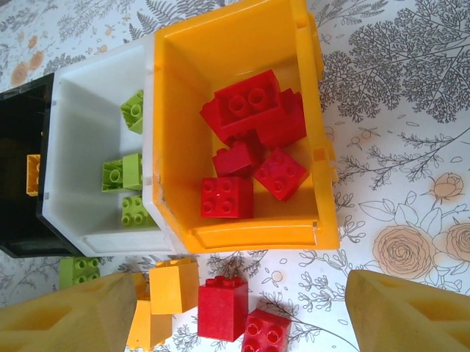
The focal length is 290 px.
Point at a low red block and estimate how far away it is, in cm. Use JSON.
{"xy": [222, 298], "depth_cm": 22.1}
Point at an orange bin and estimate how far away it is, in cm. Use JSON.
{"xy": [206, 53], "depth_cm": 24.1}
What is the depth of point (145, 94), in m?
0.225
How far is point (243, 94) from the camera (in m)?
0.217
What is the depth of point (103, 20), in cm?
38.4
